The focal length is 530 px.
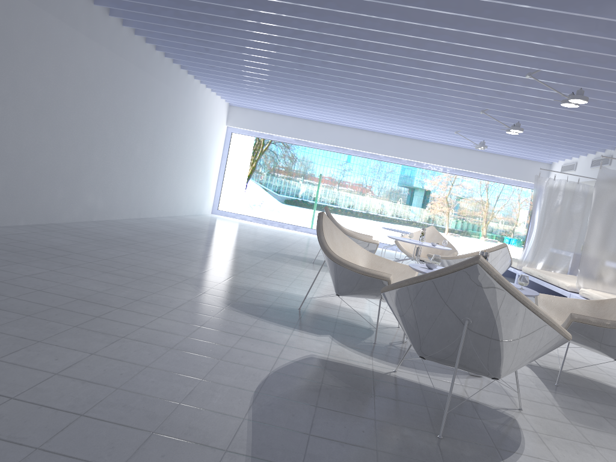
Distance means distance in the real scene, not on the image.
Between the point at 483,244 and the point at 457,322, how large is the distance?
1142cm

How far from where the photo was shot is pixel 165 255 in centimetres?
524

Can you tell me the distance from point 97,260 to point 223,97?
24.1 feet

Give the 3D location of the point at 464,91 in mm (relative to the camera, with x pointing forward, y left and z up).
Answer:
(6521, -1908, 1702)

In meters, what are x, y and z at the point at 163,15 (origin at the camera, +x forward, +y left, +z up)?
(5.79, 1.57, 2.34)

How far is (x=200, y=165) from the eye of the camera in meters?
10.6

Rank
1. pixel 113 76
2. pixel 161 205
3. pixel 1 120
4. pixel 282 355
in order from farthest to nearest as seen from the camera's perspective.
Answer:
pixel 161 205 > pixel 113 76 > pixel 1 120 > pixel 282 355

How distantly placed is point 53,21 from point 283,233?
6031 millimetres

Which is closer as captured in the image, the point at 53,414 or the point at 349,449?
the point at 53,414

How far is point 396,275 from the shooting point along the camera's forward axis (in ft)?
13.4

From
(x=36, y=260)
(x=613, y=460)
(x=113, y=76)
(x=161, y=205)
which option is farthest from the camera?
(x=161, y=205)

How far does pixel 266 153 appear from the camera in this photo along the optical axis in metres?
13.6

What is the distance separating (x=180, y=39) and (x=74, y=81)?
1.61 m

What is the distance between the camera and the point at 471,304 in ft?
7.29

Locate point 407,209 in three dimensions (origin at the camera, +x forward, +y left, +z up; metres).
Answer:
(13.27, -2.48, 0.55)

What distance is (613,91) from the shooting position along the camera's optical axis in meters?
5.35

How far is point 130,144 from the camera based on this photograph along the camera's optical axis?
24.4 ft

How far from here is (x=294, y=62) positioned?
6.72 meters

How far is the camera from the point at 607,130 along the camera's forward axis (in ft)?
24.1

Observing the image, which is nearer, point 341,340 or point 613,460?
point 613,460

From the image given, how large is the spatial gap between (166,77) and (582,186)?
6.72 m

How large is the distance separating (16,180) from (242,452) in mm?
4490

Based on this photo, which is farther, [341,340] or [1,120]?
[1,120]
